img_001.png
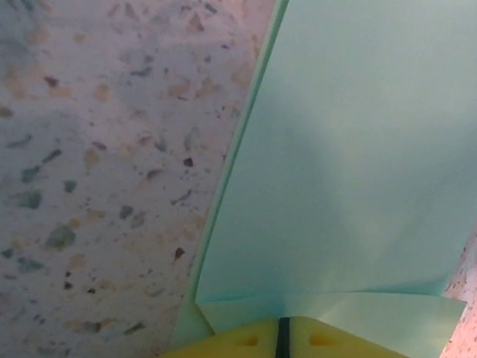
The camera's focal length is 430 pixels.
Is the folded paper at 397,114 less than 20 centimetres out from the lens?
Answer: Yes.
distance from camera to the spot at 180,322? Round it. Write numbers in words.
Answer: Eight centimetres.
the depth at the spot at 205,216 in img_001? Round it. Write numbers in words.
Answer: Seven centimetres.
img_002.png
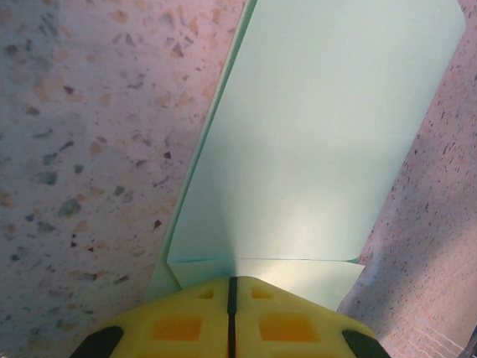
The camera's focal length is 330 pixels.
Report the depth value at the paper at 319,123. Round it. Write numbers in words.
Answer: Nine centimetres.
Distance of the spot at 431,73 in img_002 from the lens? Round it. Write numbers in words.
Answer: Thirteen centimetres.
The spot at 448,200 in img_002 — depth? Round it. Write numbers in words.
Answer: Twenty centimetres.
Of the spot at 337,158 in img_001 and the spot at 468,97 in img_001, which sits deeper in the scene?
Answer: The spot at 468,97 in img_001.
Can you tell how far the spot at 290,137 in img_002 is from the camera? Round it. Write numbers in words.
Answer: Nine centimetres.
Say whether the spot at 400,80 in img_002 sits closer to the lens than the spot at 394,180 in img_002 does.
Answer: Yes.
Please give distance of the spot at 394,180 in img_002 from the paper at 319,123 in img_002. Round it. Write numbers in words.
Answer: Six centimetres.
